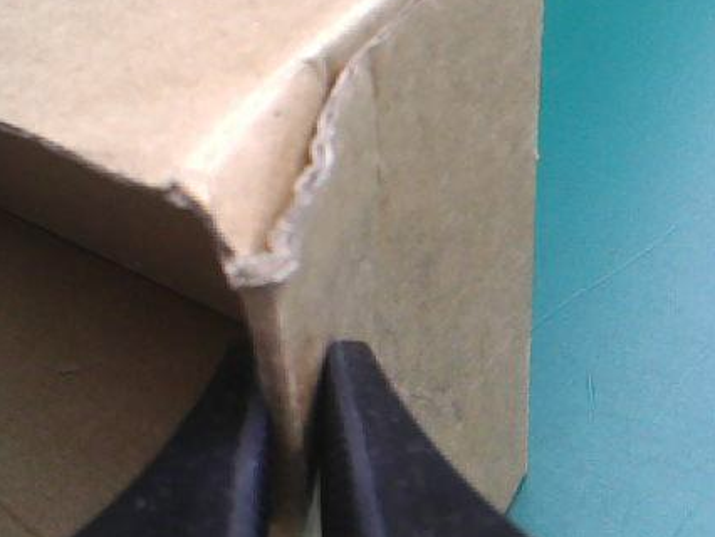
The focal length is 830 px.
Operator: Depth to the surface at <222, 516>, please. Use inches. Answer in JSON.
Robot: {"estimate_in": 3.0}
Operator: Does the surface at <712, 272> sit beyond the 30 inches mark from the camera? Answer in JSON.
Robot: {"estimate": false}
Operator: In this image, is the surface at <386, 442> over 2 inches away from the camera? Answer in JSON.
Robot: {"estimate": true}
Operator: what depth is the surface at <583, 512> at
Use inches. Answer in JSON.
Robot: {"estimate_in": 9.9}
Operator: How far from the camera would you say the surface at <307, 450> is, in inches? Answer in JSON.
Robot: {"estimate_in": 4.1}
Operator: How far away from the viewer does the surface at <302, 480> sit, in inches? Answer in JSON.
Robot: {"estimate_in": 4.1}
